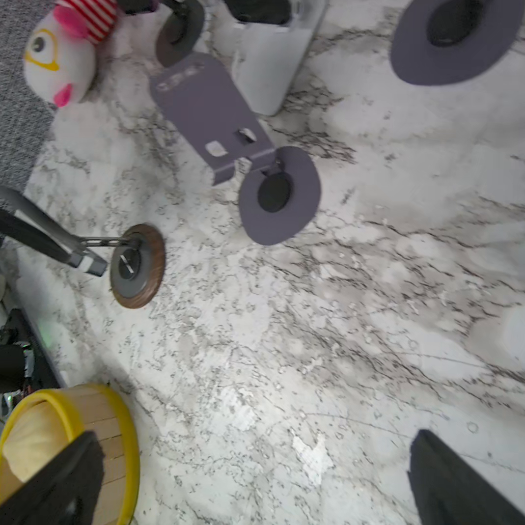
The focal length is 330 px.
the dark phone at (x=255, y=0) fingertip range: 31.5 centimetres
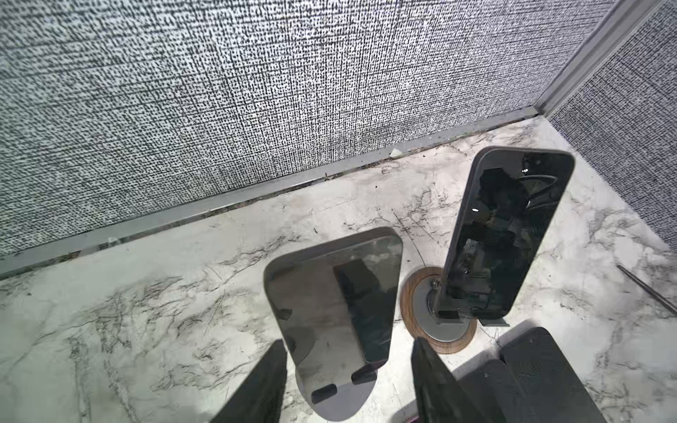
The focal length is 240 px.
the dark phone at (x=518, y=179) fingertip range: 16.0 centimetres
